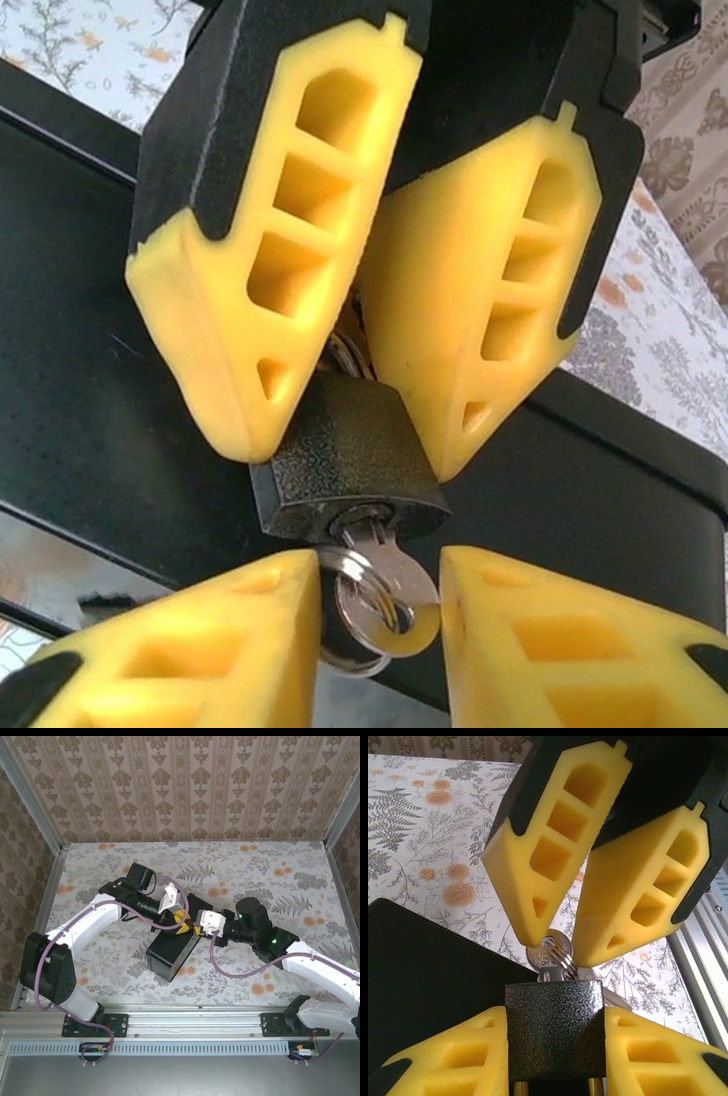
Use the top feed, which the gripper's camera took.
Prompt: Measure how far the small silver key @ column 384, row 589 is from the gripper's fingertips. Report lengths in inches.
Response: It measures 0.1in.

